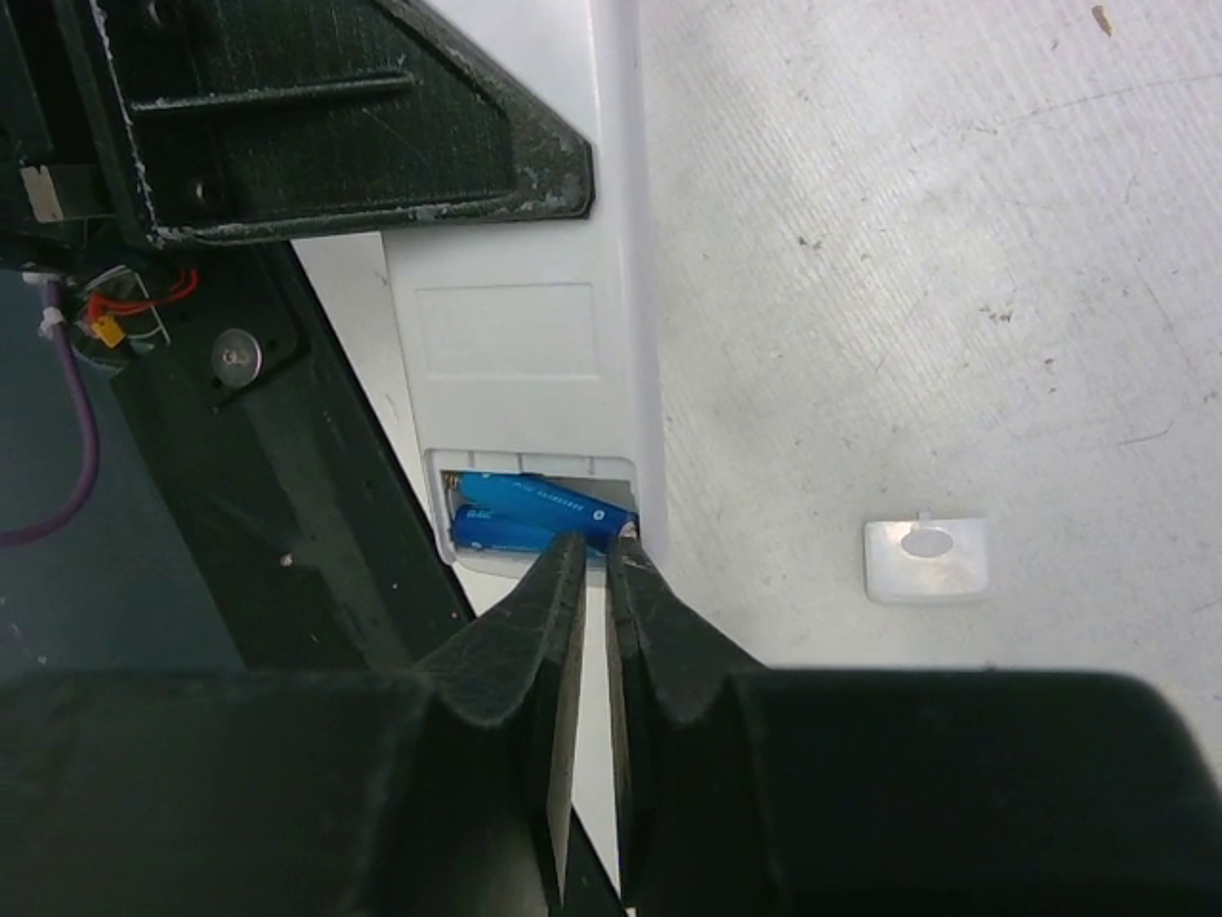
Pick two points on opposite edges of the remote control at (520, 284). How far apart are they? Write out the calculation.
Real size ≈ 5.2 cm
Edge pixels: (391, 293), (650, 276)
Size in the image = √((650 - 391)² + (293 - 276)²) = 260 px
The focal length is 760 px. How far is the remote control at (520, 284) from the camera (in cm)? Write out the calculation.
Depth = focal length × real size / size in the image = 760 × 5.2 / 260 = 15.2 cm
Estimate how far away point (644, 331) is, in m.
0.142
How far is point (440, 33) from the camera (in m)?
0.123
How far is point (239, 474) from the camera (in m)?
0.393
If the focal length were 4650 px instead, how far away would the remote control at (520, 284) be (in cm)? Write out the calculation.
Depth = focal length × real size / size in the image = 4650 × 5.2 / 260 = 93.0 cm
